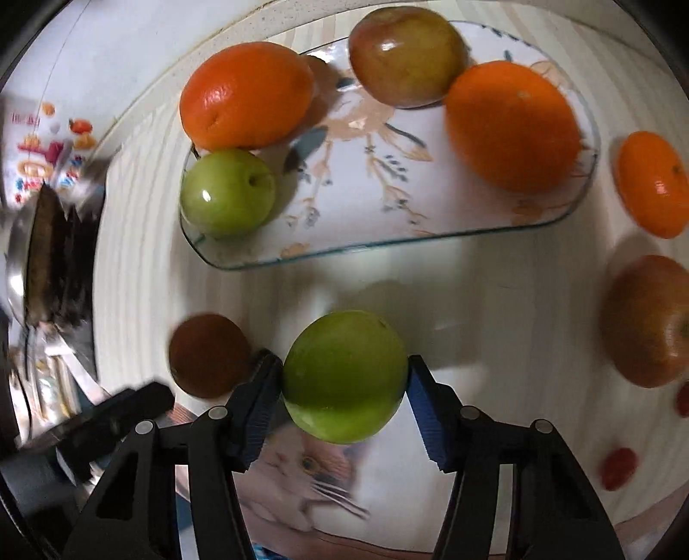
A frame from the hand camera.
[request] Give the depth of the spot at pixel <521, 341> relative to the camera. Measure in millimetres. No need to be exact. Just the number.
[reply] 113
[request] Distance from camera to the spot at pixel <159, 405>: does it exceed 50 mm?
[reply] yes
[request] how far away is the spot at pixel <349, 518> from the camera in this shot
Measure in millimetres. No need to be exact. Just the number.
[reply] 143
[request] So how far away from us is the spot at pixel <559, 312> in this picture? Measure in millimetres. No need to be exact. Just the number.
[reply] 105
[request] distance camera the spot at pixel <283, 371>
Measure in millimetres. No need to be exact. Just the number.
[reply] 110
[request] Looking at this photo, what's the depth of the spot at pixel <362, 331>? Measure in millimetres. No need to be exact. Just the number.
[reply] 102
[request] Quick one: depth of the spot at pixel <481, 176>? Measure in millimetres. No need to be exact. Just the number.
[reply] 98
